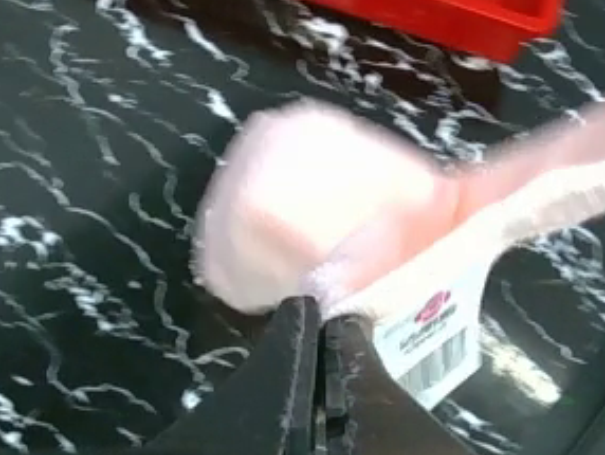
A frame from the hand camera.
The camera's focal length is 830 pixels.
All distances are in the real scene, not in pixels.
Pixel <286, 96> from pixel <34, 307>, distance?
0.267 metres.
Verify: pixel <34, 307> has smaller depth from the camera than pixel <286, 96>.
Yes.
Estimate the distance between the camera and pixel <269, 64>.
0.716 metres.
Pixel <174, 191> is how far from the camera?
0.657 metres.
distance camera pixel <551, 128>
0.730 metres.
I need to know: is pixel <174, 371> nearer the camera than pixel <360, 70> is?
Yes.
